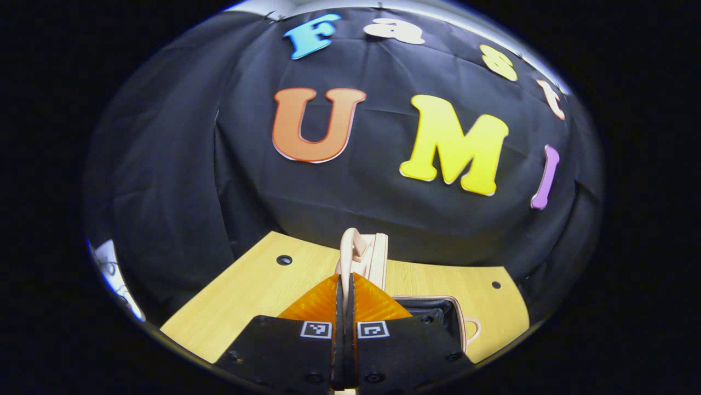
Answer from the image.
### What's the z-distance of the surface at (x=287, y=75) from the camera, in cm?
40.1 centimeters

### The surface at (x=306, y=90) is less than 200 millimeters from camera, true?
no

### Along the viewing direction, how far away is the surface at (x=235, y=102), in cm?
43.2 centimeters

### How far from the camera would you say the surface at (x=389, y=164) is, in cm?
46.9 centimeters

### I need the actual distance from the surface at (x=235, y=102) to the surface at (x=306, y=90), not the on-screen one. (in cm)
28.1 centimeters

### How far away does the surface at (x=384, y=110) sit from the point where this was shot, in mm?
417 millimeters

